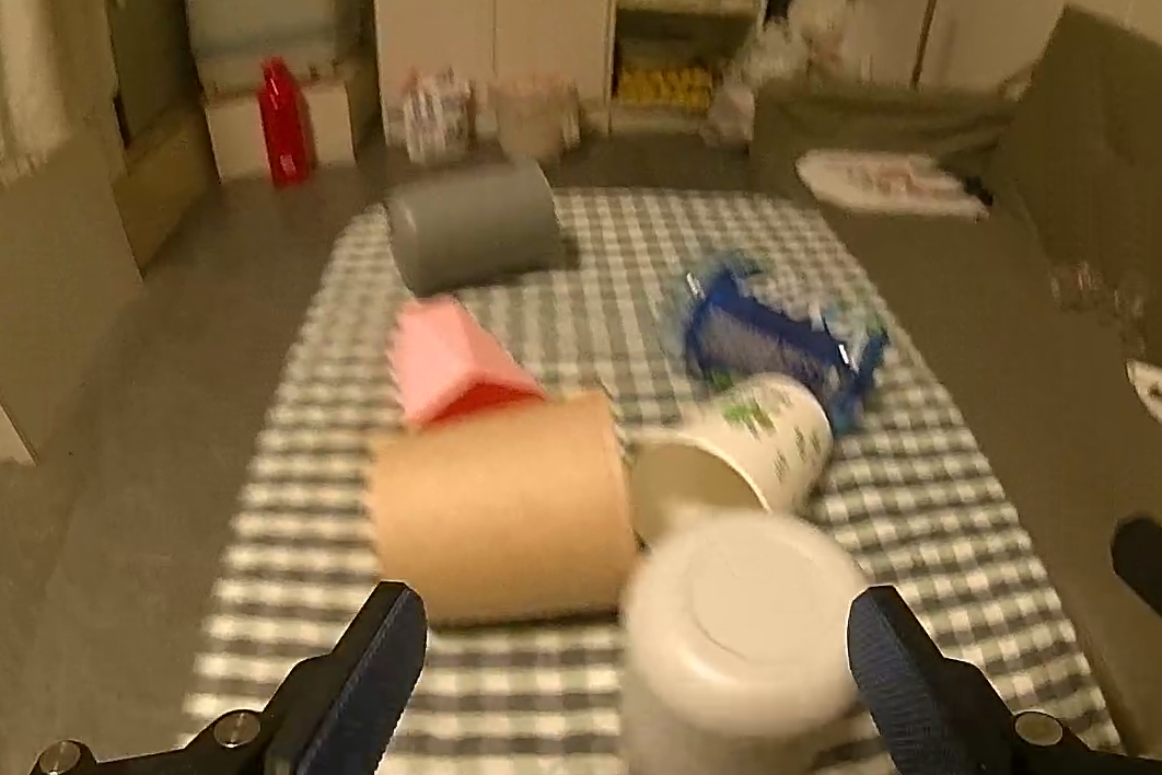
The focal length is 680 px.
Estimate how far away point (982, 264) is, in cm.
92.7
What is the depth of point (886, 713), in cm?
9.4
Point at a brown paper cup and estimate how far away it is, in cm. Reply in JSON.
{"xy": [498, 515], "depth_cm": 21.1}
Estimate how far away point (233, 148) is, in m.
1.643
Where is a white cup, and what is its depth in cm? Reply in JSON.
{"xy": [754, 450], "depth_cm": 24.8}
